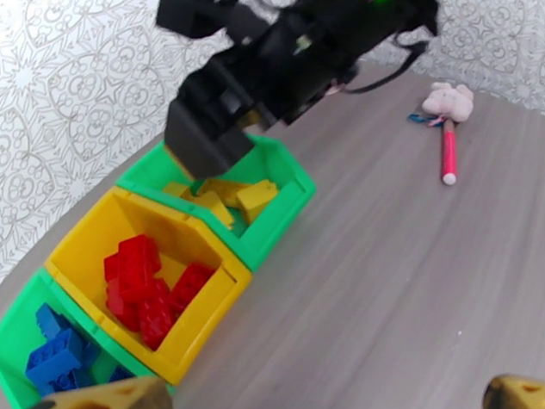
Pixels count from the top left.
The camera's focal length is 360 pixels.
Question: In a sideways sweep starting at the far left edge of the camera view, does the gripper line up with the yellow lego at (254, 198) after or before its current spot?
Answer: before

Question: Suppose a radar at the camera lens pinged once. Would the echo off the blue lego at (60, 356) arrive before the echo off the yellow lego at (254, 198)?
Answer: yes

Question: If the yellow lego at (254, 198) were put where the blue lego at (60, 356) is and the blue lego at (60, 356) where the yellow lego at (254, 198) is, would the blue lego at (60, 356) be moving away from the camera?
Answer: yes

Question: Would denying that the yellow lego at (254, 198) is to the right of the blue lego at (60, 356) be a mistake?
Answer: yes

